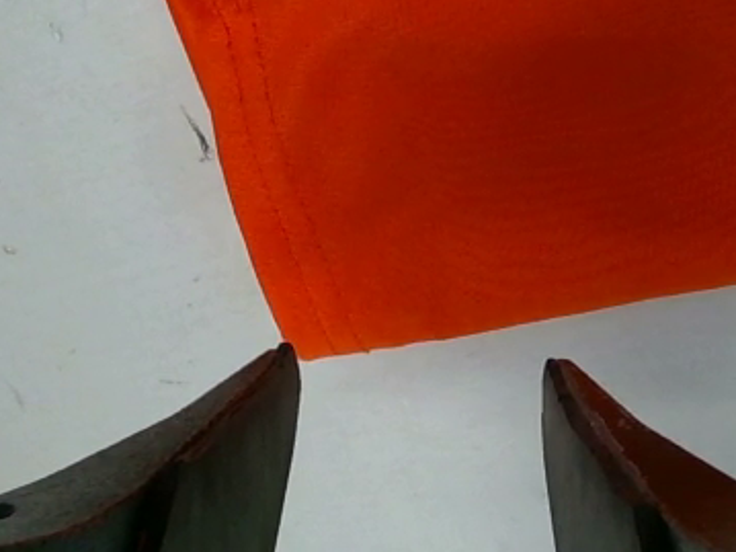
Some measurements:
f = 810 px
[INFO] the point at (220, 37) z distance from camera (m): 0.18
[INFO] the point at (247, 526) z distance from camera (m): 0.12
[INFO] the point at (238, 276) z distance from camera (m): 0.22
[INFO] the point at (698, 140) z distance from camera (m): 0.17
[INFO] the point at (179, 514) z distance from camera (m): 0.09
